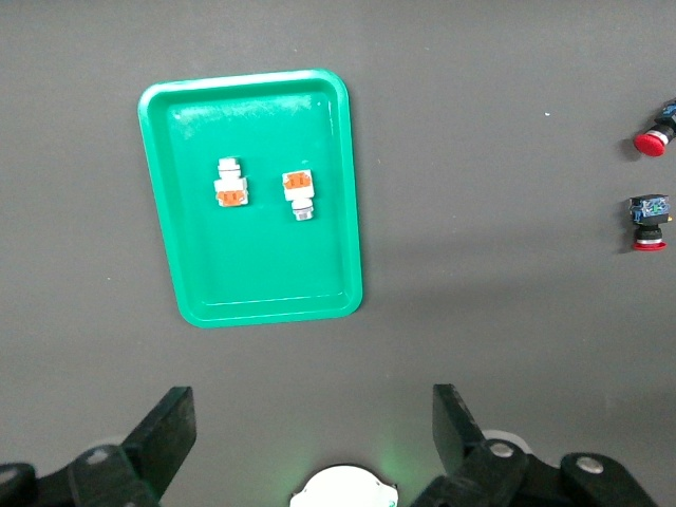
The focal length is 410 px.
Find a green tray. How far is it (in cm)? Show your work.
Position in the image: (247, 264)
Endpoints: (240, 76), (262, 323)
Span in the image = sqrt((262 - 240)**2 + (323 - 76)**2) = 248 px
Real span ~ 33.1 cm
Depth = focal length * real span / span in the image = 410 * 33.1 / 248 = 54.7 cm
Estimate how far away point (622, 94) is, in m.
0.536
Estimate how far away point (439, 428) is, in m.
0.141
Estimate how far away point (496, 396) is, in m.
0.663
